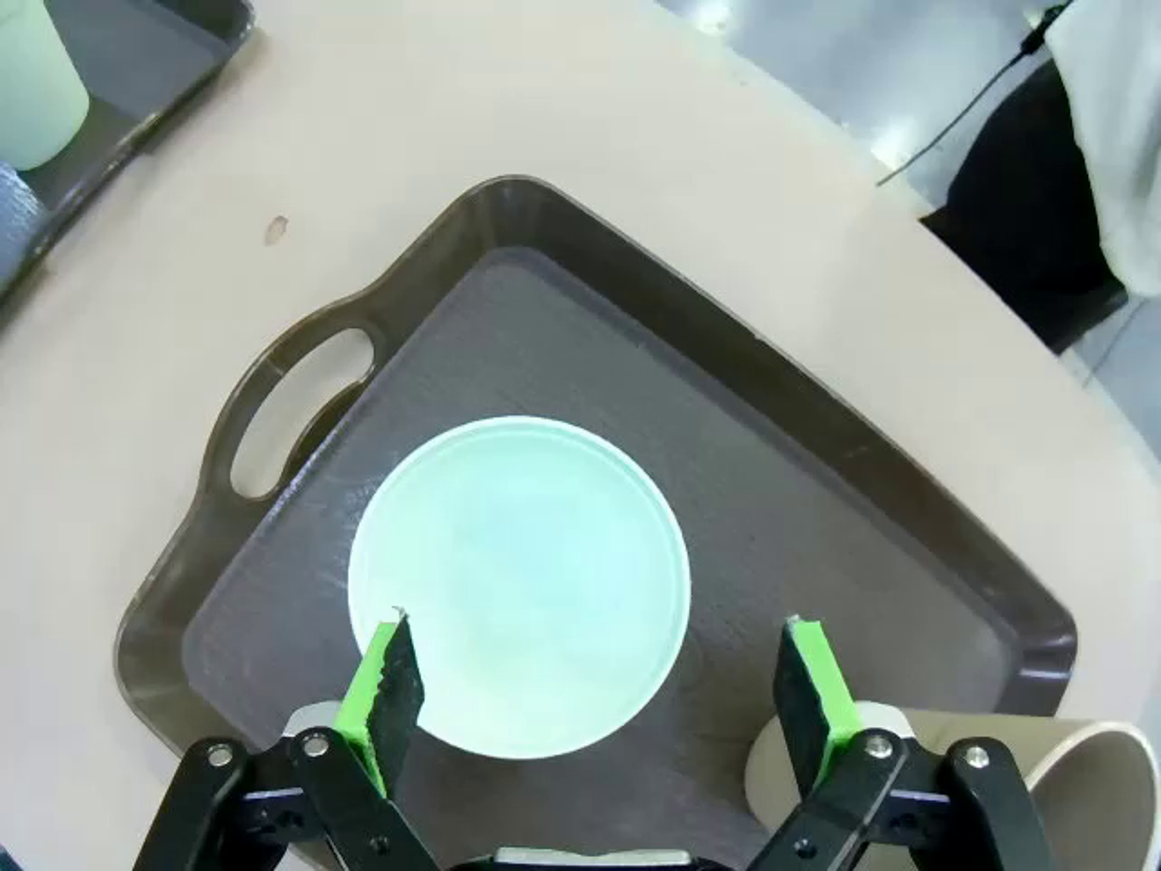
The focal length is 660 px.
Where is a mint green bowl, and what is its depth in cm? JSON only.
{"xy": [517, 585], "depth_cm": 21.8}
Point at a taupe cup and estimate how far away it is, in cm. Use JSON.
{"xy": [1089, 799], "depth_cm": 14.0}
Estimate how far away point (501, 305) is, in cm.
27.8
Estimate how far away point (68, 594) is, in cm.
22.8
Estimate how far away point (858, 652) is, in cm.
27.4
